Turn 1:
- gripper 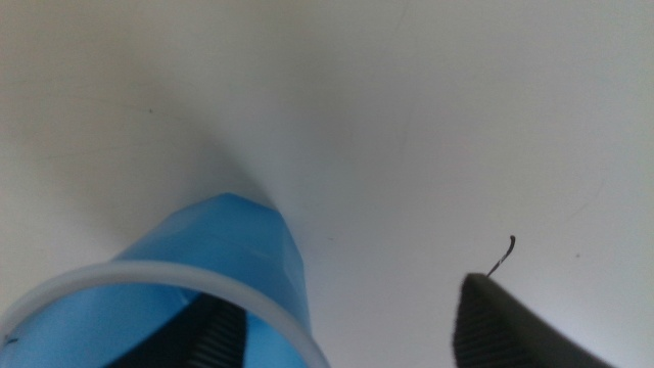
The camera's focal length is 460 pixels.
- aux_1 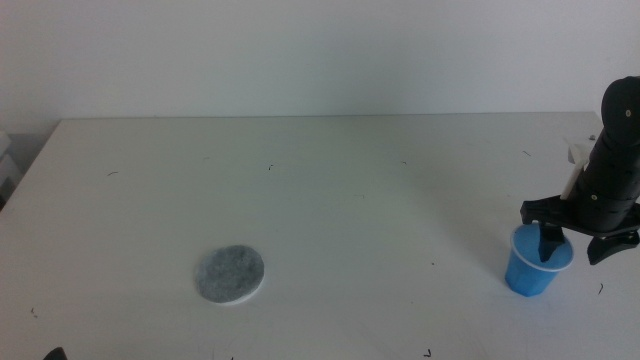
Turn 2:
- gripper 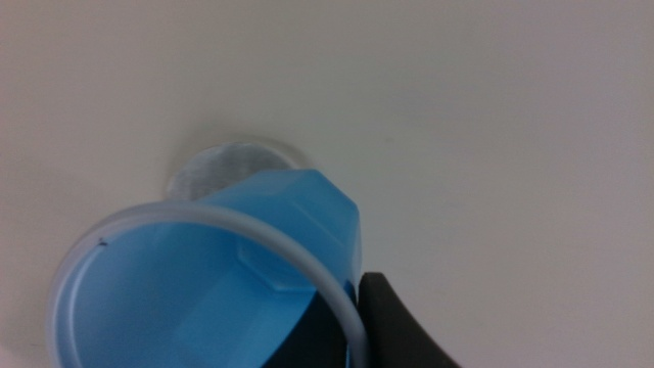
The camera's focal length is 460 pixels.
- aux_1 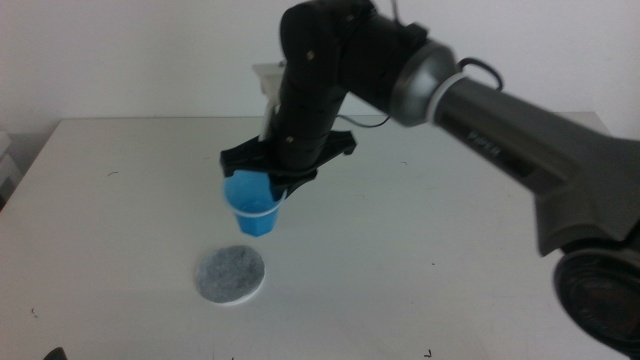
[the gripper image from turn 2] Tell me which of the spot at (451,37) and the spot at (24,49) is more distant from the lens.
The spot at (24,49)
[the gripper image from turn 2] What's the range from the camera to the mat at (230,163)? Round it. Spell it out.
Twenty-four centimetres
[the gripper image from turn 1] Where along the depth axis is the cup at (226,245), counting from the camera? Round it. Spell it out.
Thirteen centimetres
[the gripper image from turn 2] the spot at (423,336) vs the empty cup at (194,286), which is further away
The empty cup at (194,286)
